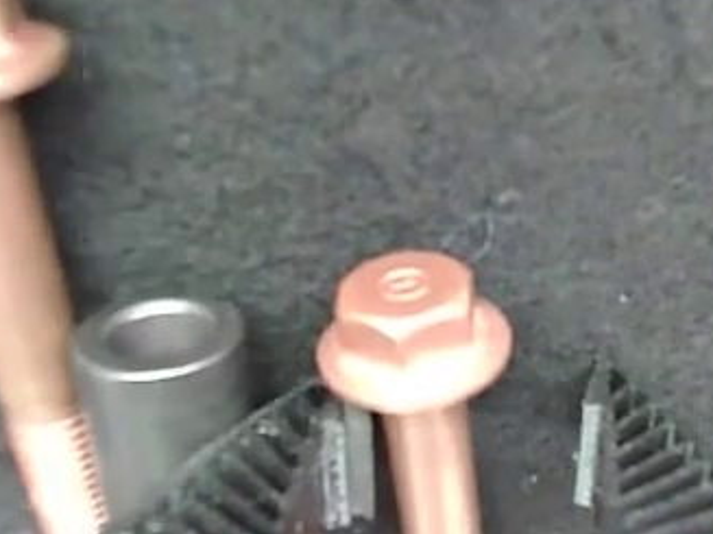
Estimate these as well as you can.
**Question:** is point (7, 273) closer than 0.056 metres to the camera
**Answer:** No.

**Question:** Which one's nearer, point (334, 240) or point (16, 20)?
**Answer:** Point (16, 20).

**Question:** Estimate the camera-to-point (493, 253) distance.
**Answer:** 0.137 metres.

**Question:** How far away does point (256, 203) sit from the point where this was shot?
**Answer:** 0.136 metres.

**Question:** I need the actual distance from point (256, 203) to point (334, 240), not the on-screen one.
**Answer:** 0.012 metres.

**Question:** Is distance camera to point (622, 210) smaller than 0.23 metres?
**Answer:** Yes.

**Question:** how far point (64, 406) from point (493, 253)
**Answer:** 0.062 metres.

